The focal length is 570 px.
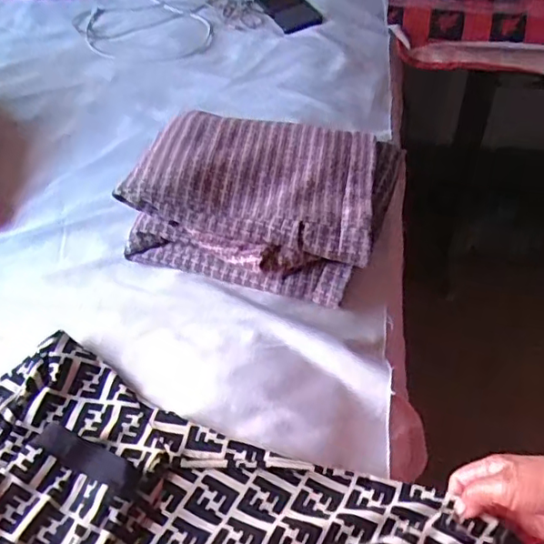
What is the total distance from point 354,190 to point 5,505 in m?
0.461

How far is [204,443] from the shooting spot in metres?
0.502

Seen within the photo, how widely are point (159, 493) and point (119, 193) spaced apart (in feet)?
1.002

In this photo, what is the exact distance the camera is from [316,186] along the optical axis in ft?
2.096

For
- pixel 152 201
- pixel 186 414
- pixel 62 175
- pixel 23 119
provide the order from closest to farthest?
pixel 186 414 < pixel 152 201 < pixel 62 175 < pixel 23 119

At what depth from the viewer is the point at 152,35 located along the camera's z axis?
1.059 meters

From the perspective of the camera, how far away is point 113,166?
81.6cm

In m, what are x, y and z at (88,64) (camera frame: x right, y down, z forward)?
(-0.326, -0.370, 1.014)

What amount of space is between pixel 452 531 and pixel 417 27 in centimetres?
79.2

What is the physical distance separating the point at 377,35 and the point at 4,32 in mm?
713

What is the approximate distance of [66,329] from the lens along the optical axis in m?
0.614

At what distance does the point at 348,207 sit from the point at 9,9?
97.7cm

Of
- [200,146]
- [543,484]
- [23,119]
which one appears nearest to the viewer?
[543,484]

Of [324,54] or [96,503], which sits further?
[324,54]

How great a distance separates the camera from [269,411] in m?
0.534

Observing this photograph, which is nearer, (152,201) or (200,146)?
(152,201)

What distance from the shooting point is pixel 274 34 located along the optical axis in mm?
1031

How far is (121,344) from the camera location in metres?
0.592

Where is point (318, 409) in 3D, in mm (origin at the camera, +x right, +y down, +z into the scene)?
(44, 130, 538)

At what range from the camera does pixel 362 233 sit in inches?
23.22

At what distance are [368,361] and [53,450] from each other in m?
0.304

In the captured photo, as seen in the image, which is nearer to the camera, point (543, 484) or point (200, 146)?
point (543, 484)

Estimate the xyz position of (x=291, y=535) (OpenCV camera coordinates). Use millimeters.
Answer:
(15, 207, 448)
